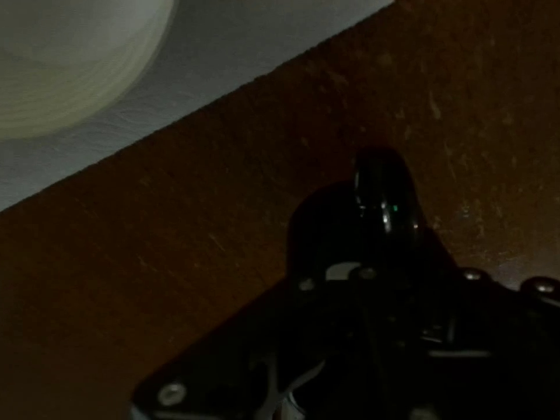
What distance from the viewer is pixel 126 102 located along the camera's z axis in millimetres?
230

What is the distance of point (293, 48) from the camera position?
0.212 metres

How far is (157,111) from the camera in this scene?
0.235m

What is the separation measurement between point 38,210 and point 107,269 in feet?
0.206

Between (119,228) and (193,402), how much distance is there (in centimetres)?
23.5

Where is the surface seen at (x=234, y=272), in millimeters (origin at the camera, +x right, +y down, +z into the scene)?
(-34, 47, 325)

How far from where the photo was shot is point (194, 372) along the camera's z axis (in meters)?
0.089

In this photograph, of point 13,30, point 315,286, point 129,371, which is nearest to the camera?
point 315,286

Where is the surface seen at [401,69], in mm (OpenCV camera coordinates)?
(63, -73, 217)

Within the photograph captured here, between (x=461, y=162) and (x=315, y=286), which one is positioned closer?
(x=315, y=286)

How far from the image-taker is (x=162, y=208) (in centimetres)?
28.5

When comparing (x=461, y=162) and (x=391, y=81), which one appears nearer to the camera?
(x=391, y=81)

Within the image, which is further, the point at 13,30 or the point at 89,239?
the point at 89,239

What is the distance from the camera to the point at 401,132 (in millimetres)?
242

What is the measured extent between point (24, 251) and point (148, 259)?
0.275 feet

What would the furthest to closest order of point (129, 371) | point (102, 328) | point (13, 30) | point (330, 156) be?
point (129, 371) > point (102, 328) > point (330, 156) > point (13, 30)

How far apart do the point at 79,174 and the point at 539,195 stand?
0.291 metres

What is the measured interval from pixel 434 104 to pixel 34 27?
0.652 ft

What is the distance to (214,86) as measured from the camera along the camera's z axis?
0.741 ft

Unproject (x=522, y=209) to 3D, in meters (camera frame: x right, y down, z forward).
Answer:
(0.165, 0.000, 0.278)

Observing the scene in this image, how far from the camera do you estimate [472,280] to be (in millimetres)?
121

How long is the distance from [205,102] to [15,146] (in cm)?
10.8

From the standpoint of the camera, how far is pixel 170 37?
210mm
